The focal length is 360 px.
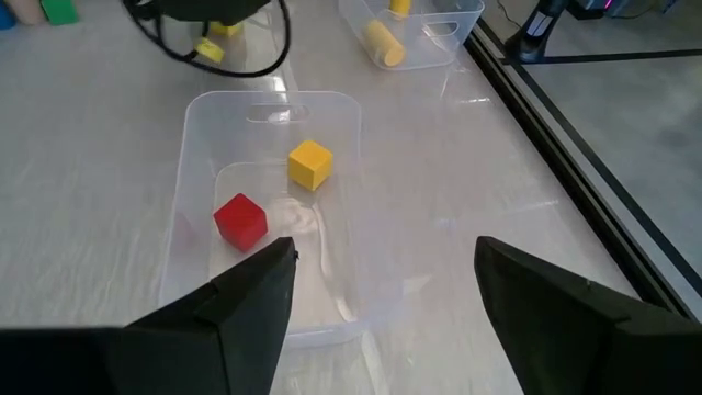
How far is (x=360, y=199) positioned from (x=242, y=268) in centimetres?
26.4

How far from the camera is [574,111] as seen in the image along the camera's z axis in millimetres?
2055

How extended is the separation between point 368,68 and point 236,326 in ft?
1.471

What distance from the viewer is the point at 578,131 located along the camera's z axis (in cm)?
194.9

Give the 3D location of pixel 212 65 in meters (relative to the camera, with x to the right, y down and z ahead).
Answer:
(-0.169, -0.164, 0.437)

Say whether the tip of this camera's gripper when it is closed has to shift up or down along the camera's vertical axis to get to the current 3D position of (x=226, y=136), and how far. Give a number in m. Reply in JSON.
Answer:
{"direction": "up", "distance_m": 0.078}

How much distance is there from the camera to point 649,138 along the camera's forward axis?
1.985 metres

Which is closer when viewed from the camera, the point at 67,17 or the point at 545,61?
the point at 67,17

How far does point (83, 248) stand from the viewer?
0.926 feet

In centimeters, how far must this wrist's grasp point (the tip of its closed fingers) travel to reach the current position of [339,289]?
19.1

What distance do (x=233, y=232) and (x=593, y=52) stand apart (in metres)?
3.055

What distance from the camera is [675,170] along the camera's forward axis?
1.854 meters

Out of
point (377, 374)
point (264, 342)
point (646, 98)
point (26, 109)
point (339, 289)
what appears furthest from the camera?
point (646, 98)

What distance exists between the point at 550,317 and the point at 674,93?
10.219ft

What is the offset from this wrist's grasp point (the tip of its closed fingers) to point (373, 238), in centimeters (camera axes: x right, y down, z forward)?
(1.1, 1.7, 21.3)

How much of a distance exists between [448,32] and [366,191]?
257 mm

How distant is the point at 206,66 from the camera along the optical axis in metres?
0.417

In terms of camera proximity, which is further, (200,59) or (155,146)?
(200,59)

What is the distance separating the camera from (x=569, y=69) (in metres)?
2.317

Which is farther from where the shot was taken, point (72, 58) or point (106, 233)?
point (72, 58)

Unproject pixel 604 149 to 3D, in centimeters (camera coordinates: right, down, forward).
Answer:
(136.2, -26.3, 188.8)

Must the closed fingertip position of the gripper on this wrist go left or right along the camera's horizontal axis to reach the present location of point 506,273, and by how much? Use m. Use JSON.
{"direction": "right", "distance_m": 0.028}

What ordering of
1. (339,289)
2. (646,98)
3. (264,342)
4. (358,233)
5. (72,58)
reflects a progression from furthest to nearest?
(646,98)
(72,58)
(358,233)
(339,289)
(264,342)

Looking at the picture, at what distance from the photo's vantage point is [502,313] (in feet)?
0.292

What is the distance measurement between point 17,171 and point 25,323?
147mm

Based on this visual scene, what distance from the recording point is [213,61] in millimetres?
436

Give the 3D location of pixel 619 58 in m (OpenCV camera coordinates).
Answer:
(1.893, -0.986, 2.483)
